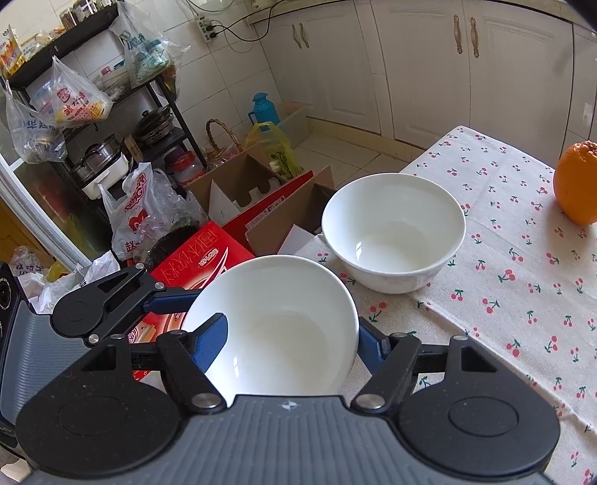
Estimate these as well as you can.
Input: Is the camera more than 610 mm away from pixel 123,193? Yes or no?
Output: yes
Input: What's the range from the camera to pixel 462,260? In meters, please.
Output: Looks like 0.215 m.
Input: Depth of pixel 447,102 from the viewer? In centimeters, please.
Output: Pixel 447,102 sits about 80.1 cm away.
